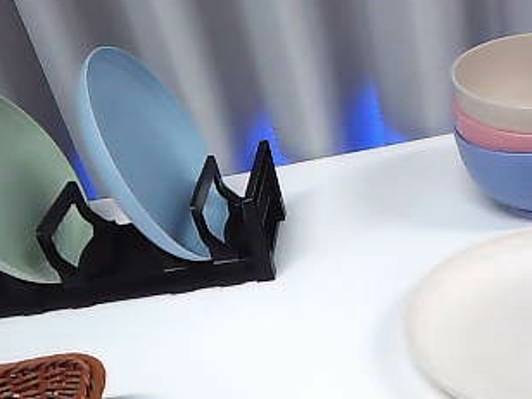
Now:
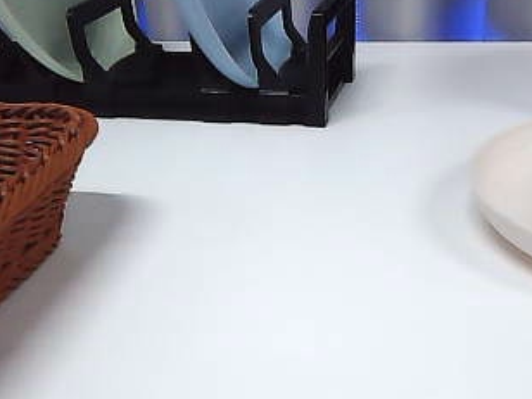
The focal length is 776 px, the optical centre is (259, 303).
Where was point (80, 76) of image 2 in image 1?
[57, 279]
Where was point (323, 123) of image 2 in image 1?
[272, 276]
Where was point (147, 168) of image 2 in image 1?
[138, 358]
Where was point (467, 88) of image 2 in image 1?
[381, 208]
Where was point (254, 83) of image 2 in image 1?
[207, 257]
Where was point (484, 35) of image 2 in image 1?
[384, 138]
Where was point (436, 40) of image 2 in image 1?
[344, 152]
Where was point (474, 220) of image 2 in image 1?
[415, 367]
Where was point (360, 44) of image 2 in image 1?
[280, 171]
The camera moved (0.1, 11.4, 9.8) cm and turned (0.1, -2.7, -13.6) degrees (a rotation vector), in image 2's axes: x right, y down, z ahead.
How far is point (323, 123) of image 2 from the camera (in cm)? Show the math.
Same point in image 1: (272, 276)
Lens distortion: small
Without the rotation = (272, 276) rotated by (-0.1, 2.7, 13.6) degrees = (314, 285)
Shift in y = 285 - 123 = 162 px
Pixels from centre = 285 - 303 = -18 px
Depth = (focal length × move down - pixels from centre × move ahead) / shift = (776 × 11.4 - (-18) × 9.8) / 162 = (8846.4 - (-176.4)) / 162 = 9022.8 / 162 = 55.7 cm
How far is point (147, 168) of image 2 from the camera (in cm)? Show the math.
Same point in image 1: (138, 358)
Lens distortion: small
Without the rotation = (138, 358) rotated by (-0.1, 2.7, 13.6) degrees = (165, 333)
Shift in y = 333 - 168 = 165 px
Pixels from centre = 333 - 303 = 30 px
Depth = (focal length × move down - pixels from centre × move ahead) / shift = (776 × 11.4 - 30 × 9.8) / 165 = (8846.4 - 294) / 165 = 8552.4 / 165 = 51.8 cm
